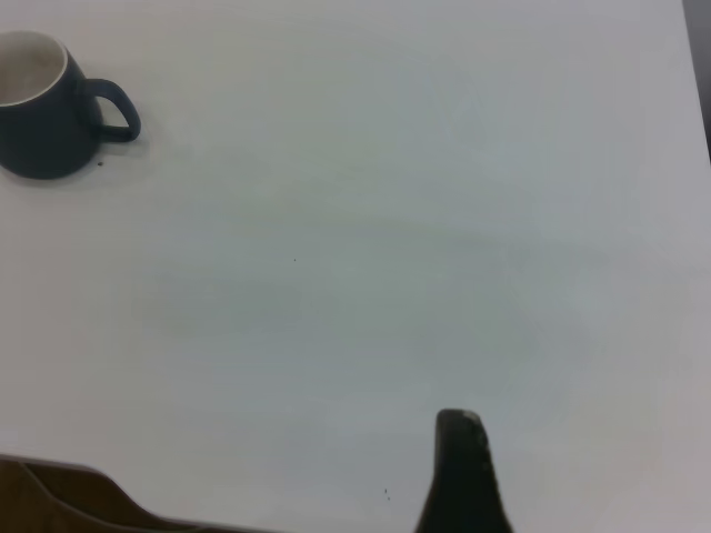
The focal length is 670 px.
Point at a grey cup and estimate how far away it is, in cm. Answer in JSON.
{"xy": [39, 106], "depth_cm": 49.4}
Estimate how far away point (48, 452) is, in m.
0.456
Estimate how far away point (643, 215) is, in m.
0.557
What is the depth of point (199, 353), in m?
0.492
